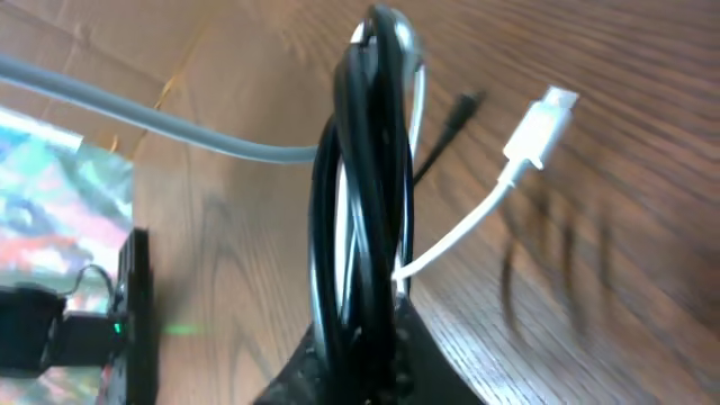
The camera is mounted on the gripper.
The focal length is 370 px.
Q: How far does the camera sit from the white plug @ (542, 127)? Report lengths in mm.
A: about 192mm
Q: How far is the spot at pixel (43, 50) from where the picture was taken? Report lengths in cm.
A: about 70.8cm
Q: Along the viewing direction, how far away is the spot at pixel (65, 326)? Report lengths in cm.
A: about 40.8cm
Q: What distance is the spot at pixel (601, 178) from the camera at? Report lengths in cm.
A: about 16.7cm
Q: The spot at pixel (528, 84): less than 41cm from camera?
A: yes
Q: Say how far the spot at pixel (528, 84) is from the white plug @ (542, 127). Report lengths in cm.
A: about 3.2cm
